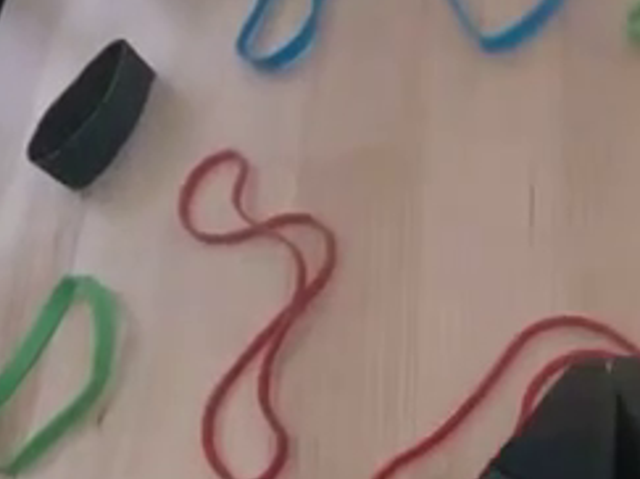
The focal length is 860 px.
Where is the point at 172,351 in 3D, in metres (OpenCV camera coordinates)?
(-0.045, 0.036, 0.292)

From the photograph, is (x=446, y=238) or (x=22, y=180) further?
(x=22, y=180)

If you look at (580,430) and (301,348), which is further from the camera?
(301,348)

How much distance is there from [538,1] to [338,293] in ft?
0.40

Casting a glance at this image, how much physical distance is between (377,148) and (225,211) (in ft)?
0.19

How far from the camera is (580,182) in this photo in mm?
244

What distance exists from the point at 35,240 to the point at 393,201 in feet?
0.50

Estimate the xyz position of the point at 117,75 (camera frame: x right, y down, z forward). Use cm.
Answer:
(-7.4, -6.3, 35.8)

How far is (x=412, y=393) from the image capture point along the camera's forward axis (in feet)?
0.78

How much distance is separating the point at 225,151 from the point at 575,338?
0.16 m

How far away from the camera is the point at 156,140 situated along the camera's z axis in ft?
1.16

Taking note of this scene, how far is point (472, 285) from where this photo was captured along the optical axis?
24.6 cm

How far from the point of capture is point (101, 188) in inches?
13.97

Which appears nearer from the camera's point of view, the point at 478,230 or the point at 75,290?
the point at 478,230

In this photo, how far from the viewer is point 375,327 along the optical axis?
0.26 meters

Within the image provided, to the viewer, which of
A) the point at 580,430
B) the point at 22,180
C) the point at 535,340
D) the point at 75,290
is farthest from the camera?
the point at 22,180

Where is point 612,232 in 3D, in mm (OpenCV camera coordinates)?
(81, -2, 230)

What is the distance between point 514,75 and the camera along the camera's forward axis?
0.28 m

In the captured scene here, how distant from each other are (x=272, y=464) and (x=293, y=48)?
161 mm

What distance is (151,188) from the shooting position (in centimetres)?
34.0

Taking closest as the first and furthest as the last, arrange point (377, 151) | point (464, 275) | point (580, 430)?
1. point (580, 430)
2. point (464, 275)
3. point (377, 151)

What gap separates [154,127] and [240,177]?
59 millimetres

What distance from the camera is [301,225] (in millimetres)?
292
